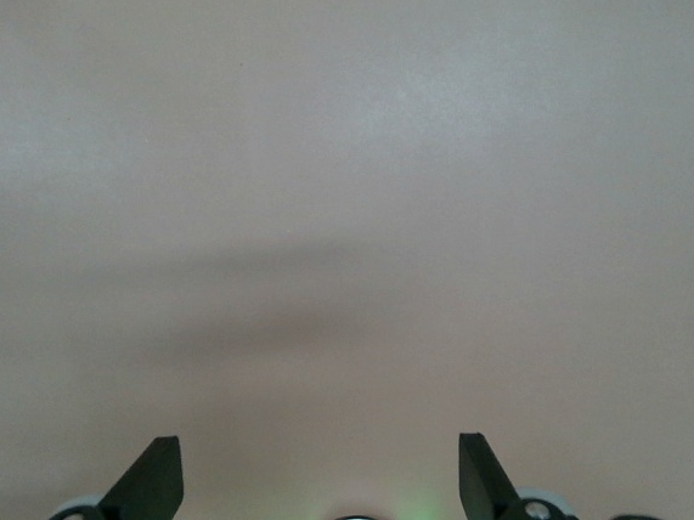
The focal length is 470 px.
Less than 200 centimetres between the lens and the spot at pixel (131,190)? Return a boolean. true
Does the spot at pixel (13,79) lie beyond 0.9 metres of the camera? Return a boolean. false
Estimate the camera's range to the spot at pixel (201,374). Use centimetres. Estimated at 67.6 centimetres.
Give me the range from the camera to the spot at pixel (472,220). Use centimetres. 62.0 centimetres from the camera.
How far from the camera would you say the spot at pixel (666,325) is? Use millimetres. Somewhere near 638 millimetres.
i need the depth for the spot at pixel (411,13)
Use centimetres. Looks like 57.5 centimetres.
